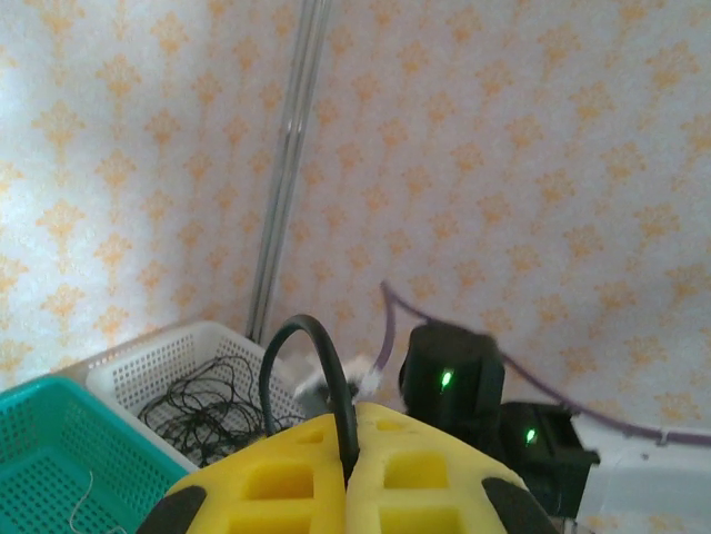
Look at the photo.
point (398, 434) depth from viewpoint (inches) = 3.0
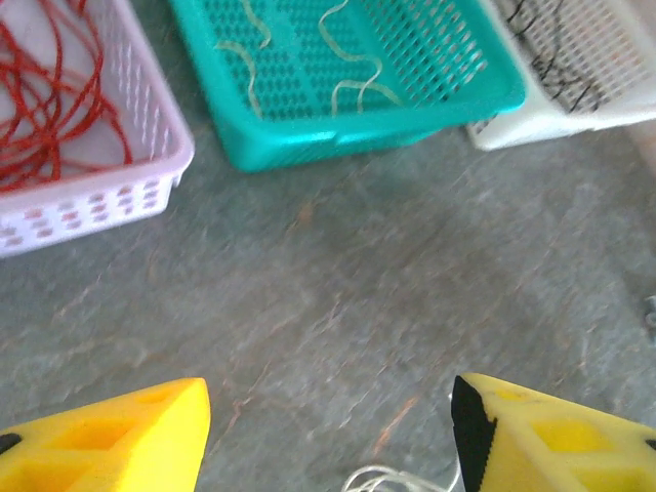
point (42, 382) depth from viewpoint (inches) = 8.8
